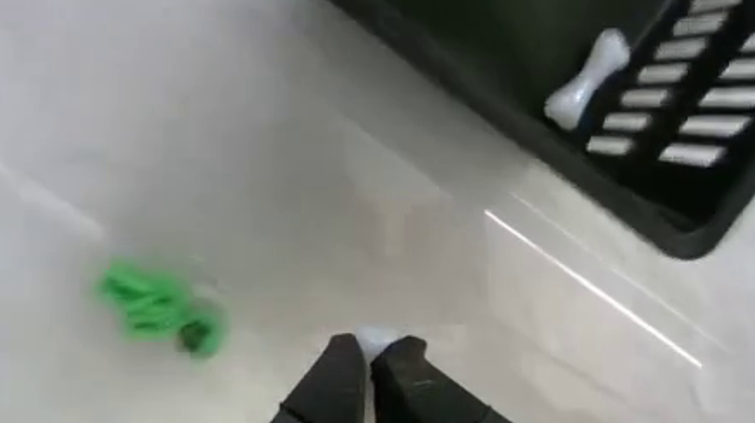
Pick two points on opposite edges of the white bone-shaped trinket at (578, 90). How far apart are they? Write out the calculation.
Real span ≈ 2.6 cm
Endpoints: (555, 121), (622, 35)
Span in pixels = √((622 - 555)² + (121 - 35)²) = 109 px
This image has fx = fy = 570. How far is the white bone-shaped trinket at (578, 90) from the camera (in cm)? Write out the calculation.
Distance from the camera = focal length · real span / span in pixels = 570 · 2.6 / 109 = 13.6 cm
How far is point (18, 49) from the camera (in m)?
0.139
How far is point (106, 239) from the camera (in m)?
0.148
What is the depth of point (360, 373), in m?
0.088
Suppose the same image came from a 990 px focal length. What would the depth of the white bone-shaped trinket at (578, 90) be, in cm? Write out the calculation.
Distance from the camera = focal length · real span / span in pixels = 990 · 2.6 / 109 = 23.6 cm
